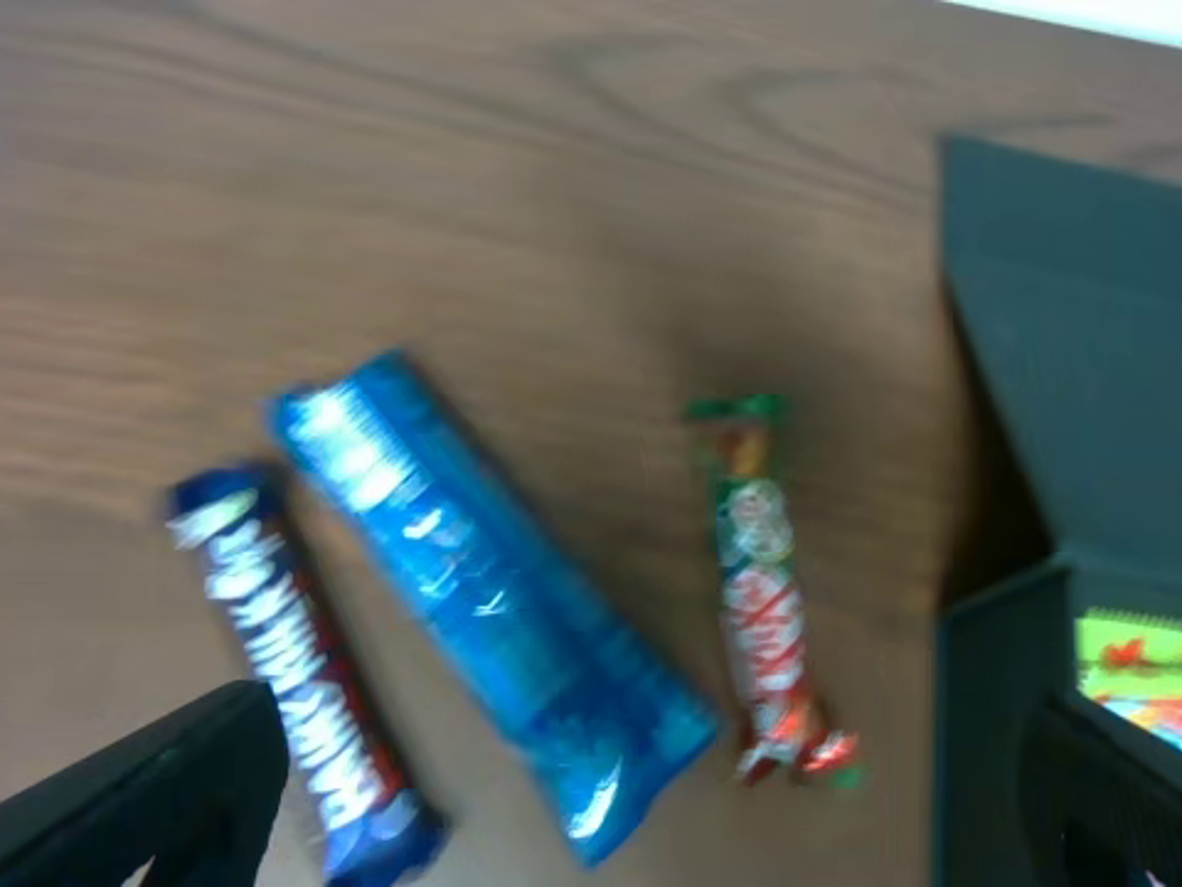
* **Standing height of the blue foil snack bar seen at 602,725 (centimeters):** 4.4
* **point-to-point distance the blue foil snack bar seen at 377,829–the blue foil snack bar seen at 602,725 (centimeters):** 7.0
